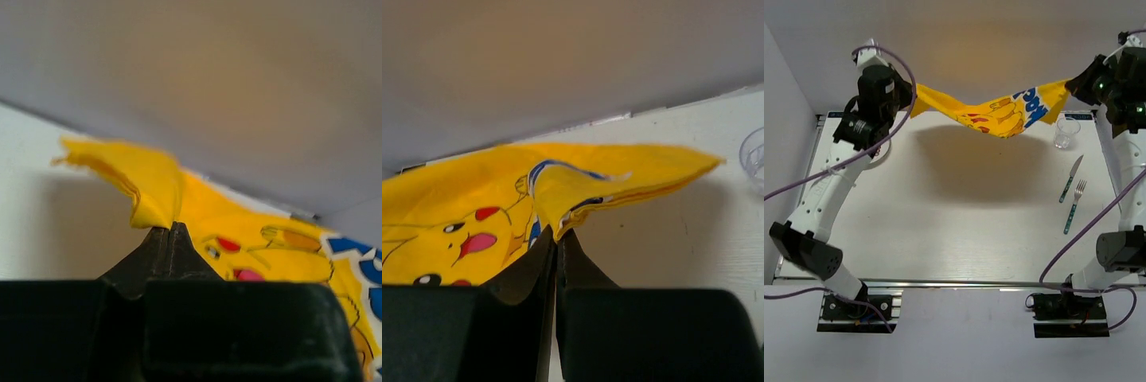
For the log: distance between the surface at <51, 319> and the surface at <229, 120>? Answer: 22.2 inches
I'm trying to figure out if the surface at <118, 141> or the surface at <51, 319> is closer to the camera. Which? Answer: The surface at <51, 319>
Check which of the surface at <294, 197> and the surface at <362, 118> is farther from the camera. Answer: The surface at <294, 197>
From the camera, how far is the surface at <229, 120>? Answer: 22.4 inches
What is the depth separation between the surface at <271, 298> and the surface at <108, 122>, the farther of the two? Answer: 21.5 inches
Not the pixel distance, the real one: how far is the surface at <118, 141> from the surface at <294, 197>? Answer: 18.8 inches
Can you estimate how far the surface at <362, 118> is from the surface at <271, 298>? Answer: 24.3 inches
